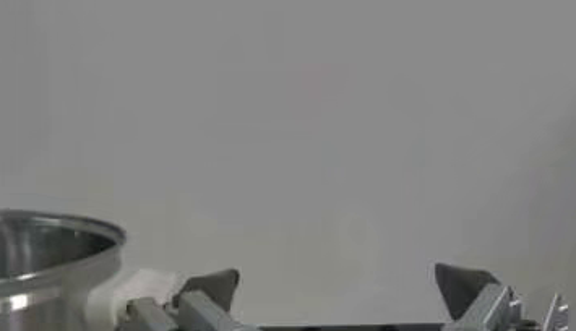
Quick one: depth of pixel column 242, row 253, in centimeters? Approximately 69.3 centimeters
Tell me how far it is between pixel column 455, row 208 and pixel column 309, row 176. Use centimeters. Approximately 18.8 centimeters
Give the depth of pixel column 101, row 4 relative to the camera. Use centimeters. Approximately 68.5 centimeters
Pixel column 309, row 176 is how far from the camera, in centimeters? Approximately 67.6 centimeters
Depth reading at pixel column 307, row 210, in centimeters? Approximately 67.9 centimeters
Pixel column 49, row 169 — depth, in centimeters? Approximately 71.3 centimeters
How far do you reckon pixel column 101, row 4 is from pixel column 116, row 25, in centimeters? Approximately 3.2 centimeters
